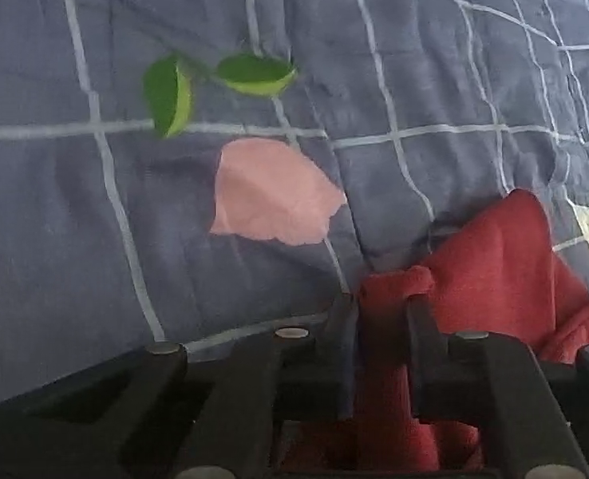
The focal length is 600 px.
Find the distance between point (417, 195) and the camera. 9.2 in
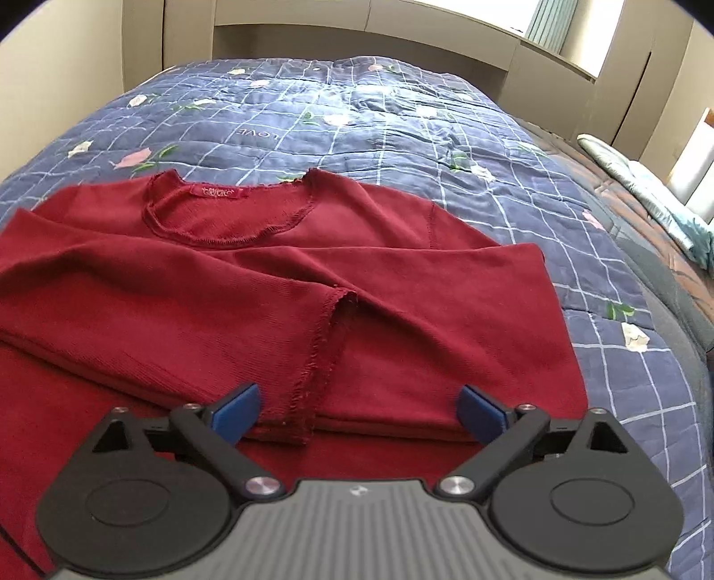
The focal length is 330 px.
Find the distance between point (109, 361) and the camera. 5.5 in
